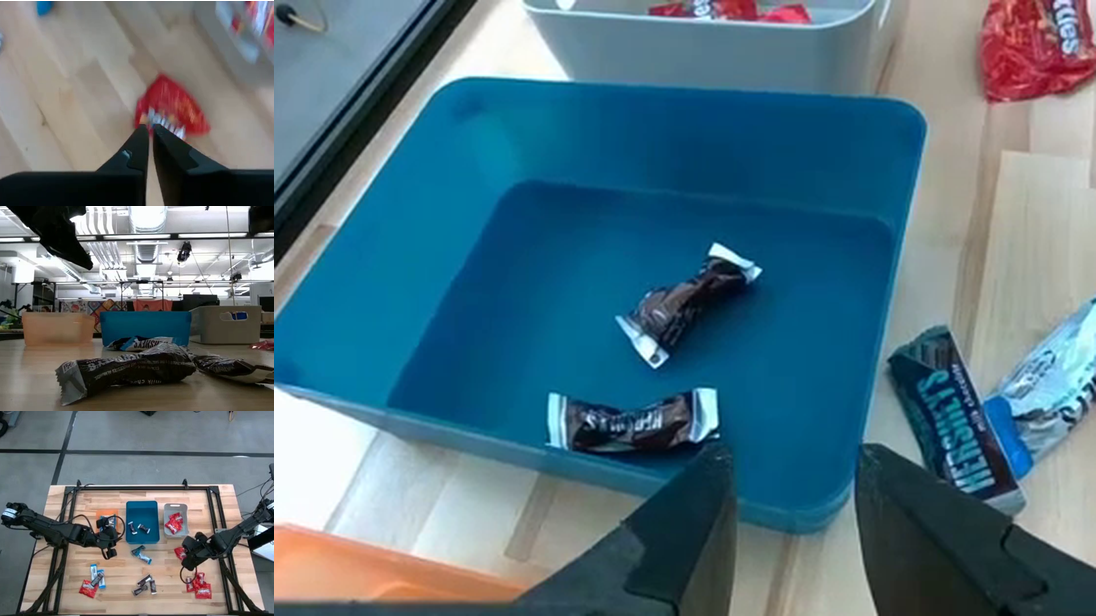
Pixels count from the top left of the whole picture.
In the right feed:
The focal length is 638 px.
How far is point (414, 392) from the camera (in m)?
0.321
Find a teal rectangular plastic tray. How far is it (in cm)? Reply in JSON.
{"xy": [459, 233], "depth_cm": 35.5}
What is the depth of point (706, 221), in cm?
34.6
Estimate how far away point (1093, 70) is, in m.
0.347
